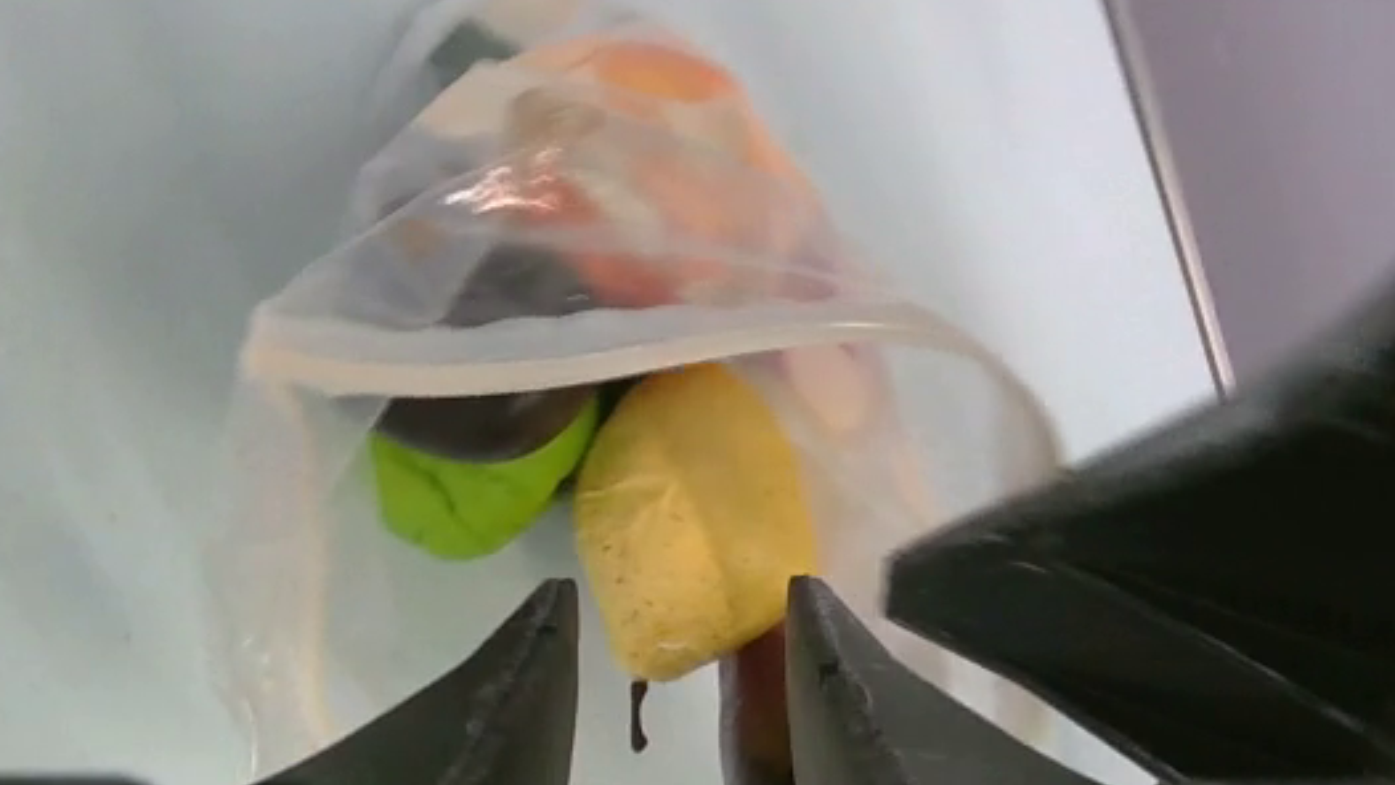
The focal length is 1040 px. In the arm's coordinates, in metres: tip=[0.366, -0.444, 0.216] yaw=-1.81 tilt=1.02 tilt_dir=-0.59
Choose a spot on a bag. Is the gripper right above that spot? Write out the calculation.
Bag: at (433, 369)
Where the gripper would land: (423, 553)
Gap right in the image ~ -0.029 m
Gap up in the image ~ 0.032 m
Image right, in the arm's axes = (cos(yaw), sin(yaw)) = (cos(-1.81), sin(-1.81)) = (-0.237, -0.972)
Image up, in the arm's axes = (-sin(yaw), cos(yaw)) = (0.972, -0.237)
Move = gap right * image right + gap up * image up = -0.029 * (-0.237, -0.972) + 0.032 * (0.972, -0.237) = (0.038, 0.021) m
New position = tip + move = (0.366, -0.444) + (0.038, 0.021) = (0.404, -0.423) m
Length of the move = sqrt(0.038**2 + 0.021**2) = 0.043 m
Lined up (within 0.02 m)? 0.043 >= 0.02, so no
